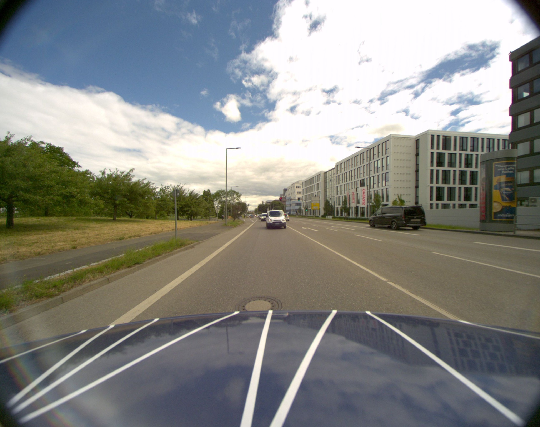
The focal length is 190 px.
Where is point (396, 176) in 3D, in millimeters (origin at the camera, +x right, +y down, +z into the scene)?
(26959, -8388, 40819)

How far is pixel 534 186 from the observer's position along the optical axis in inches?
828

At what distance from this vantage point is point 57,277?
5.15 meters

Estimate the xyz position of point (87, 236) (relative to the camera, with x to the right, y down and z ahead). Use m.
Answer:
(-11.01, 1.23, 11.36)

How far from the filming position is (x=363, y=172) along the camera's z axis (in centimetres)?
5028

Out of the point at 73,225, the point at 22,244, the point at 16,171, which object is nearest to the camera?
the point at 22,244

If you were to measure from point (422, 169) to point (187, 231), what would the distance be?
154 ft

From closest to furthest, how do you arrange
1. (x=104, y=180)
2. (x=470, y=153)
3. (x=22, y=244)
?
1. (x=22, y=244)
2. (x=104, y=180)
3. (x=470, y=153)

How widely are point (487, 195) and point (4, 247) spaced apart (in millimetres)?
24453

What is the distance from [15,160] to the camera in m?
9.96

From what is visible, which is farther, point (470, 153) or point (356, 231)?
point (470, 153)

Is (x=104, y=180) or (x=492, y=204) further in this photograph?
(x=104, y=180)

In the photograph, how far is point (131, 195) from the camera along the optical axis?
58.5ft

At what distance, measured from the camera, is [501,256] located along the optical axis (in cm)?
625

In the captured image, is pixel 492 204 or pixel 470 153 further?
pixel 470 153

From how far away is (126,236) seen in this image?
12281 mm

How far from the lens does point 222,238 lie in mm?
13741

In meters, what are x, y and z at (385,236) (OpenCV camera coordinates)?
(7.35, 1.32, 12.12)

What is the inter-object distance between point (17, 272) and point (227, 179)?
66.9ft

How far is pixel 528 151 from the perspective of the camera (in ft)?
71.4

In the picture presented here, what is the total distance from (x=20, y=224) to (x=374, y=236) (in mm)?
24005

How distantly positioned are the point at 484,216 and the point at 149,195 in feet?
89.8

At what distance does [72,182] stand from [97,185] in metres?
5.62
